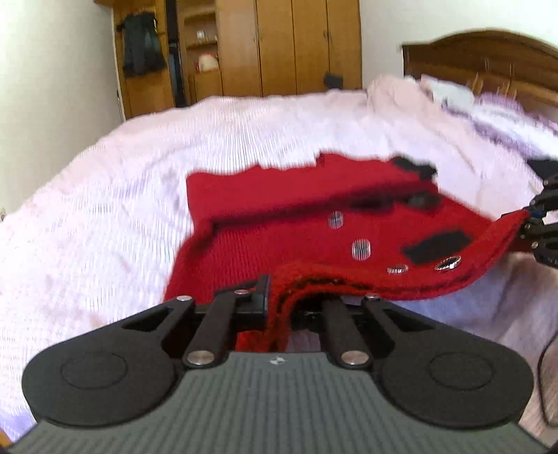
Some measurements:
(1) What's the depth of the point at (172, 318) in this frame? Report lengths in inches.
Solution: Depth: 3.2 in.
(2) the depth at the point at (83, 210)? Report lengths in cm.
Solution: Looks like 41.5 cm.
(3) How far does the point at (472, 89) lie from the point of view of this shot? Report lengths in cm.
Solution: Roughly 118.2 cm.
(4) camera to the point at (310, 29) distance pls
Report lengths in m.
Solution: The point at (310, 29) sits about 2.415 m away.
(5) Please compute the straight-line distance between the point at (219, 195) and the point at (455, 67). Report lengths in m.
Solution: That's roughly 1.872 m.
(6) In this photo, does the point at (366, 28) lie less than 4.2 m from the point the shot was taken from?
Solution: Yes.
